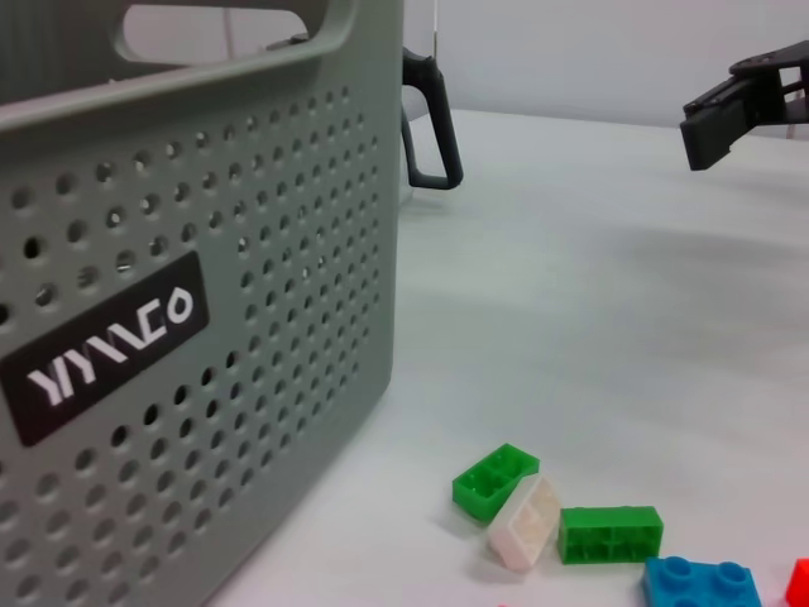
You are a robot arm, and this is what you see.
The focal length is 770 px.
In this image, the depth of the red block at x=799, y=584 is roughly 0.234 m.
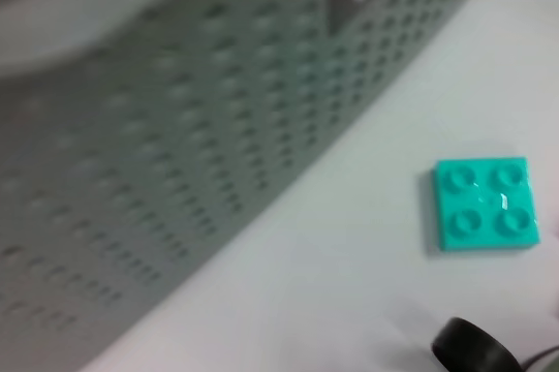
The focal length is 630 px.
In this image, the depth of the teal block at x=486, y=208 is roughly 0.218 m.
